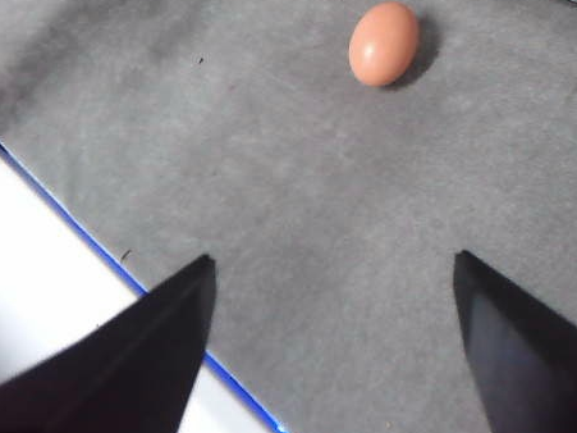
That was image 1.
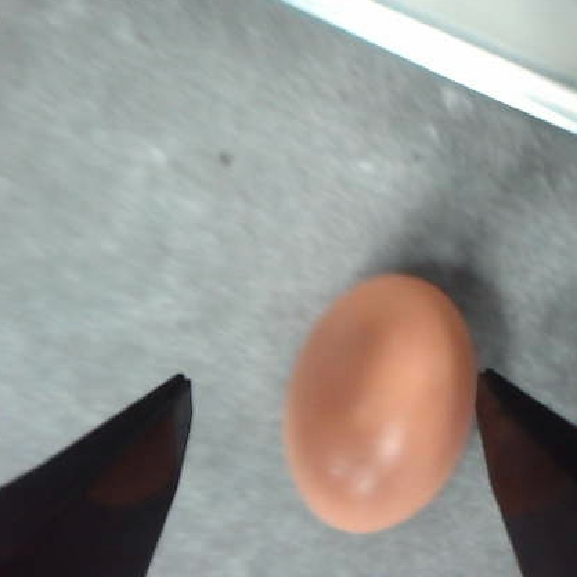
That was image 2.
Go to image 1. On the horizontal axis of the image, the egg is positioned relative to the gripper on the right.
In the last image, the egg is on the right.
